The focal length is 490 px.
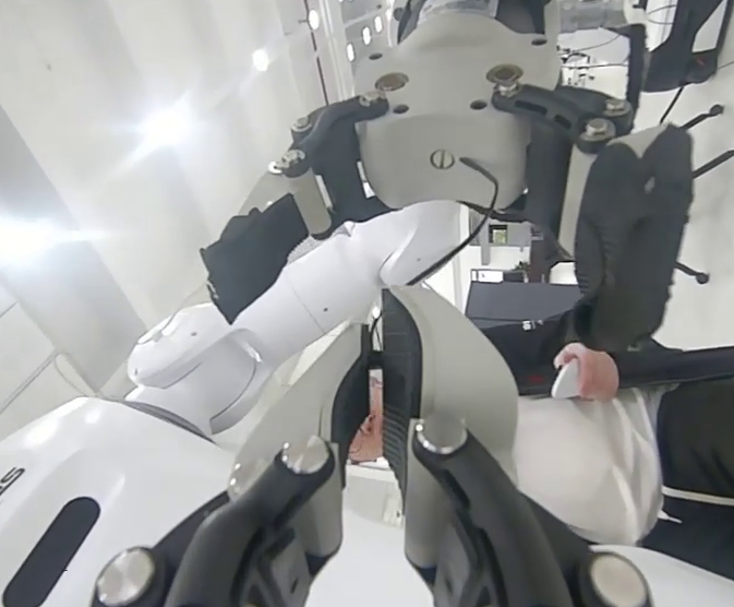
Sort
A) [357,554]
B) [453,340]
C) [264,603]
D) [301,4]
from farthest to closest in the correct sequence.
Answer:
[301,4], [357,554], [453,340], [264,603]

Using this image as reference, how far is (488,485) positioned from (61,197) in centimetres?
524.0

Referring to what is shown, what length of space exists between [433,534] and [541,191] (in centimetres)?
11.2

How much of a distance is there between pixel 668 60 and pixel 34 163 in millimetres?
4716

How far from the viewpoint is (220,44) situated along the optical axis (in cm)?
532.8

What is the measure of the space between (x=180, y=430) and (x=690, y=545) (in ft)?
2.965

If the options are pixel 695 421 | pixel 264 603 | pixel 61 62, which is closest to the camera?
pixel 264 603

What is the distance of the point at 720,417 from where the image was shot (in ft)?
2.529

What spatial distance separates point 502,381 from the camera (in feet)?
0.316

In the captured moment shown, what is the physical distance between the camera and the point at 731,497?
31.68 inches

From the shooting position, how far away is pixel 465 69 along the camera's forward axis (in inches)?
6.63

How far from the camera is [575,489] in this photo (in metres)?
0.873

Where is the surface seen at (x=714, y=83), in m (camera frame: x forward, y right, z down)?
(2.413, 1.734, -1.088)

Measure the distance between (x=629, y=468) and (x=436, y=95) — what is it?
0.915 meters

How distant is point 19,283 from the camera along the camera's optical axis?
4.281 metres

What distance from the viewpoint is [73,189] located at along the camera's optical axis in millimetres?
4507

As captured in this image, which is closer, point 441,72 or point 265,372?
point 441,72

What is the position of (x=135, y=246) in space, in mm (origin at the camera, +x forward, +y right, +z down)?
(5023, -2360, -576)

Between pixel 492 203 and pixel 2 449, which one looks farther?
pixel 2 449

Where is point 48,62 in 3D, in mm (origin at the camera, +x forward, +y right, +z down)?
(4221, -2687, -2025)

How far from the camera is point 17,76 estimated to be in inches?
160.57

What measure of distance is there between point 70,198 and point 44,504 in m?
4.970

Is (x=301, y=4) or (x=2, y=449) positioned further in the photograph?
(x=301, y=4)
